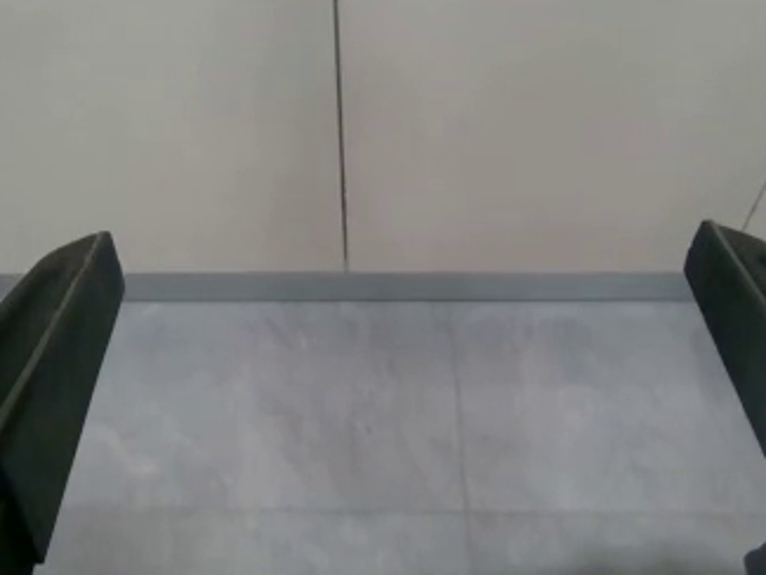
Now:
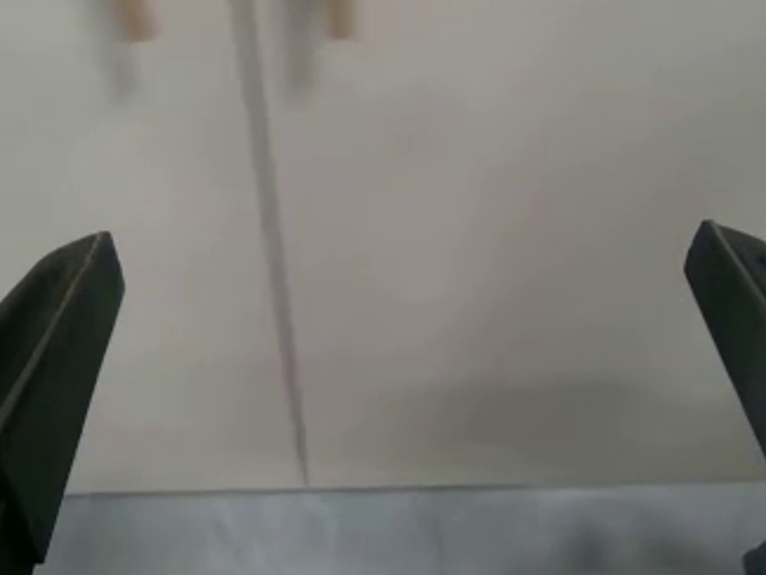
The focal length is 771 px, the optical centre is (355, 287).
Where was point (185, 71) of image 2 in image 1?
out of view
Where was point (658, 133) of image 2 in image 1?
out of view
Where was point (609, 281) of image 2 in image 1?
[583, 47]
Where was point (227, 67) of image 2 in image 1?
out of view
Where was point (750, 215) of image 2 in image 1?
out of view
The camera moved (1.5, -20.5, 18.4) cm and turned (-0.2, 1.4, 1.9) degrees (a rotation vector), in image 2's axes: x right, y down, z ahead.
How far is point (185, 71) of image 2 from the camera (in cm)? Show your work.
Same point in image 1: out of view, so can't triangulate
Depth by eye ~ 33.5 cm
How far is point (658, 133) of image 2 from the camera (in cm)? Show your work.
Same point in image 1: out of view, so can't triangulate
Depth by eye ~ 37.3 cm
